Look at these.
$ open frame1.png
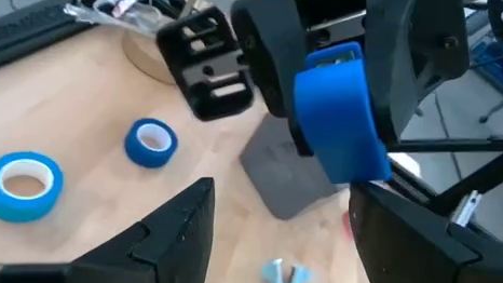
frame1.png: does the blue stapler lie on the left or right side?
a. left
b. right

b

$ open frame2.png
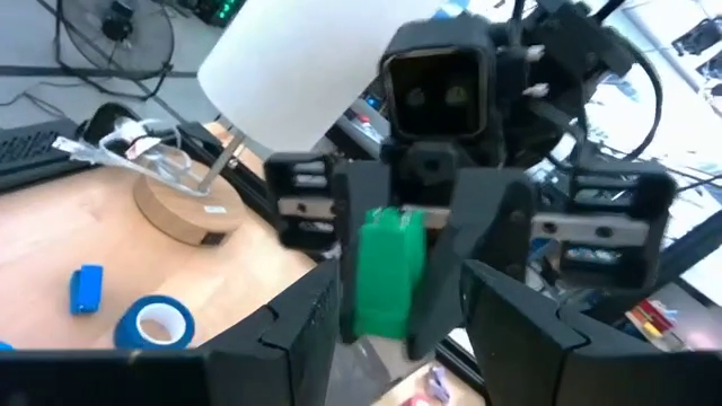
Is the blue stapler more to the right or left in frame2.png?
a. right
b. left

b

